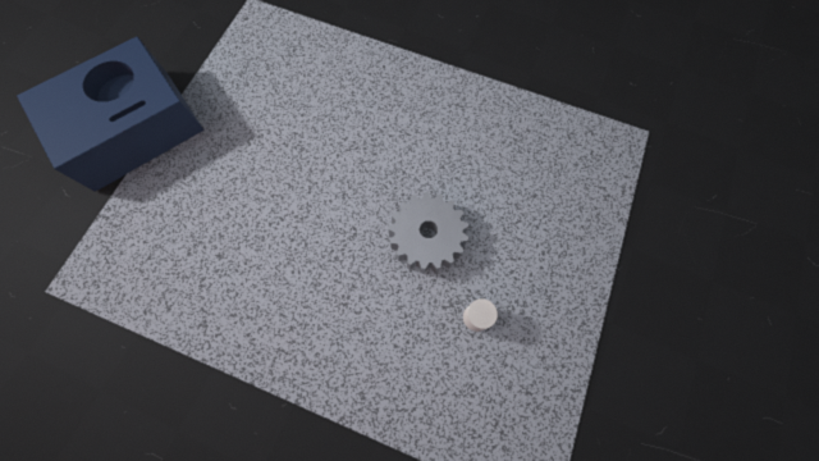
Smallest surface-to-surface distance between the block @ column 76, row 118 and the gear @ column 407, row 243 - 16.4 centimeters
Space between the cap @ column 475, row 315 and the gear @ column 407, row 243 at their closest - 2.9 centimeters
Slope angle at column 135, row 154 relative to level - 90°
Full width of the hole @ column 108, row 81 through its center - 3.5 centimeters
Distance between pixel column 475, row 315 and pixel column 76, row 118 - 29.6 centimeters
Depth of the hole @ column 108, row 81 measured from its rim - 1.5 centimeters
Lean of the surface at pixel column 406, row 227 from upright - 90°
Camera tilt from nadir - 18°
